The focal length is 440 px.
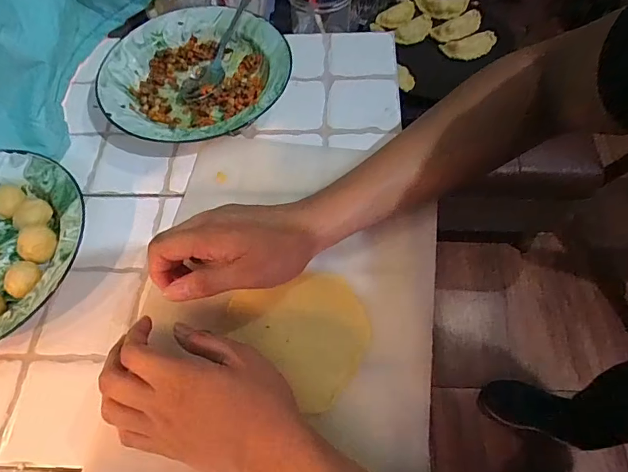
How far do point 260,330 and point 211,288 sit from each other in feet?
0.196

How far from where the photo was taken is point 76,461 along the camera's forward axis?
33.3 centimetres

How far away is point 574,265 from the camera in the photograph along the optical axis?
1.392 metres

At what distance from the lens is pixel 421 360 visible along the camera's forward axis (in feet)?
1.161

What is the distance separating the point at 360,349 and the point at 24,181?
0.372 metres

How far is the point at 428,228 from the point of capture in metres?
0.407

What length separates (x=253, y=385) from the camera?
0.302 metres

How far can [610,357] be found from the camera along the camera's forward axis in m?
1.253

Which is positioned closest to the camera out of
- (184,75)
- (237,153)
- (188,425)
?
(188,425)

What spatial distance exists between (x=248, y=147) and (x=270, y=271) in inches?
6.89

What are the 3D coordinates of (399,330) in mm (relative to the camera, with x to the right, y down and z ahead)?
(73, 80, 369)

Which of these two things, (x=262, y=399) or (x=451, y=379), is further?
(x=451, y=379)

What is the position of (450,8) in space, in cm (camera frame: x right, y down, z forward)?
(25.4, -42.5, 81.5)

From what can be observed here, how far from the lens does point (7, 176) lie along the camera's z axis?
17.46 inches

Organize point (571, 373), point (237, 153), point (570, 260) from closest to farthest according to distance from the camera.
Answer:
point (237, 153)
point (571, 373)
point (570, 260)

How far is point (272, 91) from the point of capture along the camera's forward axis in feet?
1.544

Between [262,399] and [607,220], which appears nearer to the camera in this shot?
[262,399]

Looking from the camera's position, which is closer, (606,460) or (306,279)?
(306,279)

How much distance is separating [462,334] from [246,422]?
114.5 cm

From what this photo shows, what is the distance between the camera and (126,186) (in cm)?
45.8

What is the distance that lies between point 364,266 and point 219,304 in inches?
5.28

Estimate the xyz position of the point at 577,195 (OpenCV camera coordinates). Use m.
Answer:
(0.670, -0.103, 1.109)

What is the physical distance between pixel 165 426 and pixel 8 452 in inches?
6.03
